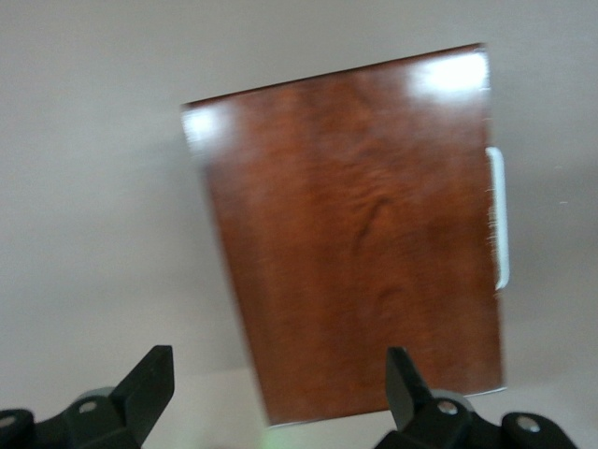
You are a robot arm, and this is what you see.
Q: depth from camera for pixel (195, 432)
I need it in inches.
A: 25.9 inches.
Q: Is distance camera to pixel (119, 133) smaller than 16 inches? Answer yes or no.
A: No.
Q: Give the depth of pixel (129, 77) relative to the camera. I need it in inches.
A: 19.9 inches.
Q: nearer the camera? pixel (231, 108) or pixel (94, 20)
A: Pixel (231, 108).
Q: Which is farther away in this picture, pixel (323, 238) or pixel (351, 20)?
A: Pixel (351, 20).
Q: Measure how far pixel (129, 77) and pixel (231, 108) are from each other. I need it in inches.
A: 11.3 inches.
